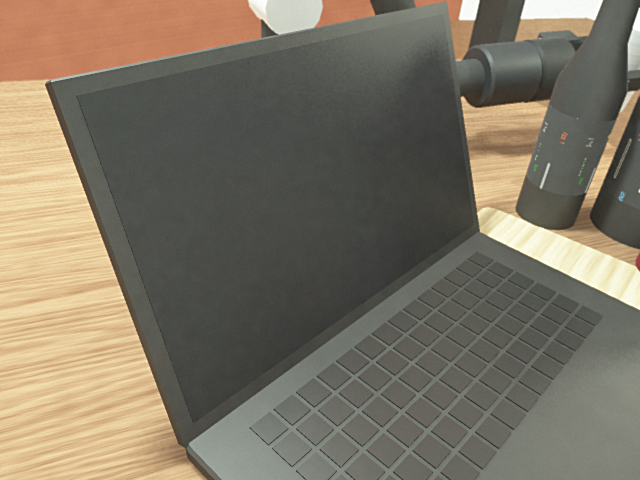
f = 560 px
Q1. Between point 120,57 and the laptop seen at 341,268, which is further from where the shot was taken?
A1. point 120,57

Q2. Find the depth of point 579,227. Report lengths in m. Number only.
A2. 0.563

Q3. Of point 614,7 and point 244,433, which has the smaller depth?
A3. point 244,433

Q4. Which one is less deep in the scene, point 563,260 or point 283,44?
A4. point 283,44

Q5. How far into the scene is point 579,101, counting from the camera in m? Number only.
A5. 0.484

